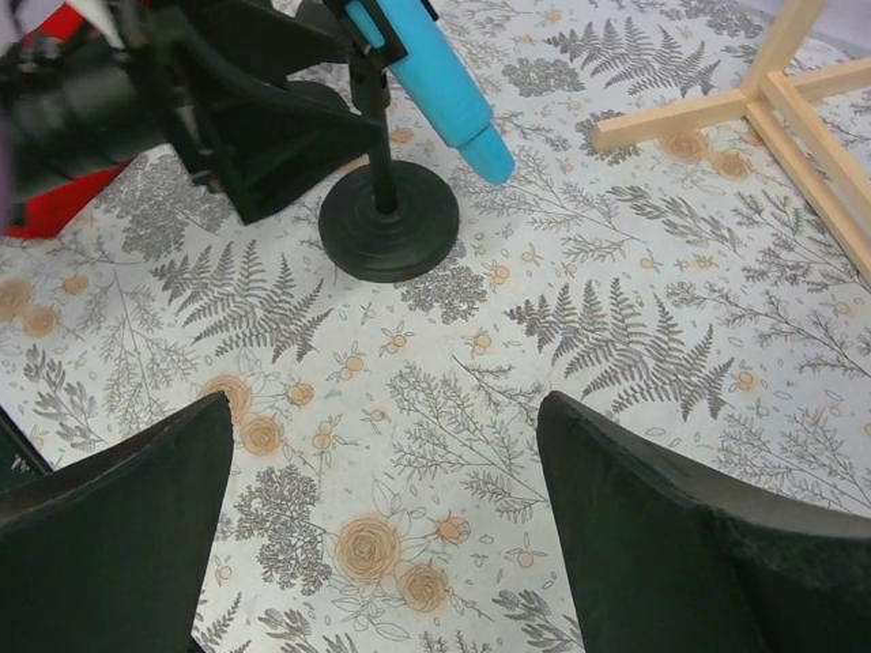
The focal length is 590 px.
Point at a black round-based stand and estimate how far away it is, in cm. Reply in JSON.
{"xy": [391, 245], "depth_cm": 44.8}
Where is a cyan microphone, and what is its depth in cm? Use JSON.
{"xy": [430, 74], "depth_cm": 30.1}
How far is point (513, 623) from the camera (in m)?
0.343
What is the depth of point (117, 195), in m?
0.520
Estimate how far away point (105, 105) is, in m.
0.265
